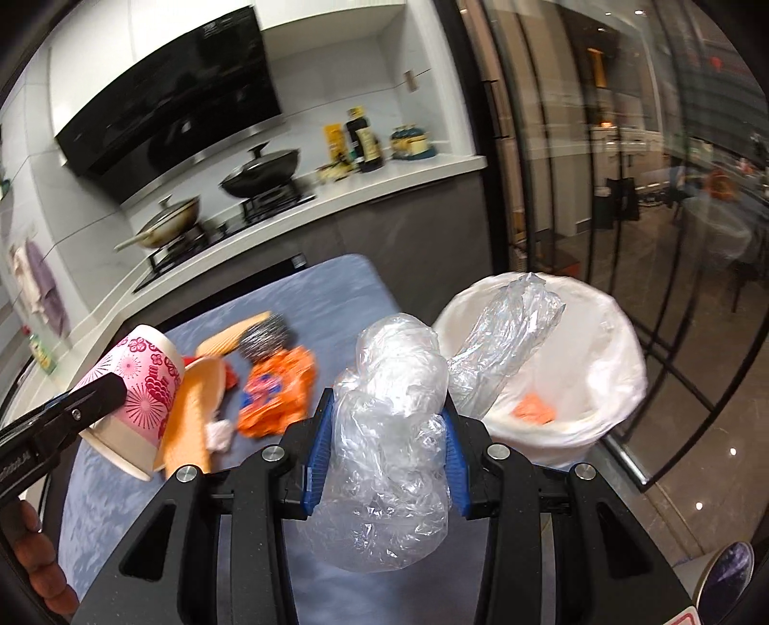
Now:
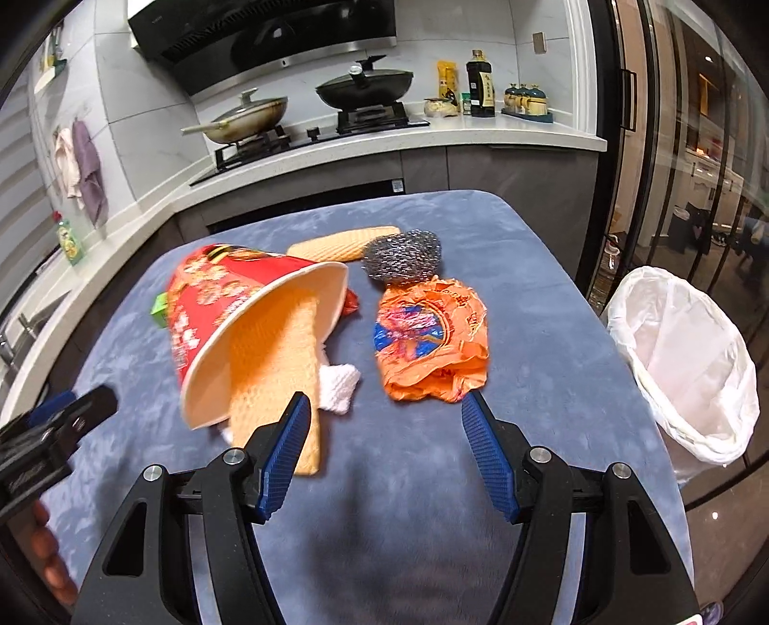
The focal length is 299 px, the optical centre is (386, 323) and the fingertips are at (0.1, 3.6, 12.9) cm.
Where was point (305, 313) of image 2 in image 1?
[193, 393]
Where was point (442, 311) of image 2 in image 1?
[282, 373]
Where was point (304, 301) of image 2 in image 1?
[194, 386]
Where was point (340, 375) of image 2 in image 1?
[216, 428]
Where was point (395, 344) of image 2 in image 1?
[254, 402]
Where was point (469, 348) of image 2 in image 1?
[282, 398]
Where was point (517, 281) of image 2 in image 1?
[348, 335]
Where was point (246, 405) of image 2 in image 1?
[172, 454]
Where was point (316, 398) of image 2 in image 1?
[203, 443]
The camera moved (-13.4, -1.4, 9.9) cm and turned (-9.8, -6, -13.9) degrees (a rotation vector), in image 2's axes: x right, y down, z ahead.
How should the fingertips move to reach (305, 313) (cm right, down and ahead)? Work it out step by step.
Match in image 1: (193, 393)
Lens distortion: too large to triangulate
Depth by eye: about 20.2 cm
Right of the camera = (x - centre x) * depth / focal length = (305 - 386) * 20.2 / 299 = -5.5 cm
Down from the camera = (y - centre y) * depth / focal length = (313 - 323) * 20.2 / 299 = -0.7 cm
From the fingertips = (right, down, depth) - fingertips = (-5.5, -0.7, 20.2) - (0.1, 3.6, 12.9) = (-5.6, -4.3, 7.3) cm
Between the fingers? no
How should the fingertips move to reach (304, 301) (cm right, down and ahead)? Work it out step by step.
Match in image 1: (194, 386)
Lens distortion: too large to triangulate
Depth by eye: about 20.6 cm
Right of the camera: about -5.8 cm
Down from the camera: about -1.5 cm
From the fingertips = (right, down, depth) - fingertips = (-5.8, -1.5, 20.6) - (0.1, 3.6, 12.9) = (-5.9, -5.1, 7.7) cm
Between the fingers? no
